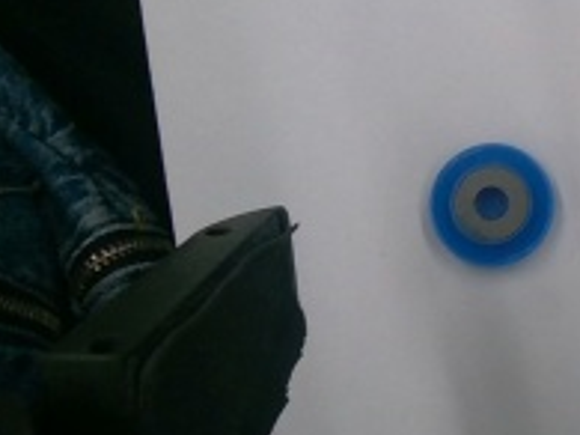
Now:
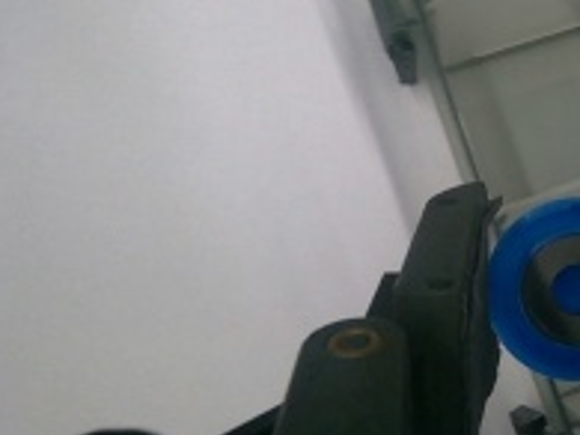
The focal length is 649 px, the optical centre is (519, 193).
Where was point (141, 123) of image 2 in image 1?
out of view
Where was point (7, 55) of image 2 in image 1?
out of view
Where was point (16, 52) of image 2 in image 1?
out of view
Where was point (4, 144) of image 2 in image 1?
out of view
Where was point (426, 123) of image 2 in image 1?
out of view
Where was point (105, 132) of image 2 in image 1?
out of view
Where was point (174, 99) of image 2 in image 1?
out of view
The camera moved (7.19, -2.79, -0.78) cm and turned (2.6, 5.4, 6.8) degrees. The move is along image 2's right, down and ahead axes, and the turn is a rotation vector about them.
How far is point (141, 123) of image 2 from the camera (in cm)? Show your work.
Match in image 1: out of view, so can't triangulate
Estimated depth ~ 17.5 cm
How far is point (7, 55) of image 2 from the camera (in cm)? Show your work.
Match in image 1: out of view, so can't triangulate
Estimated depth ~ 17.6 cm
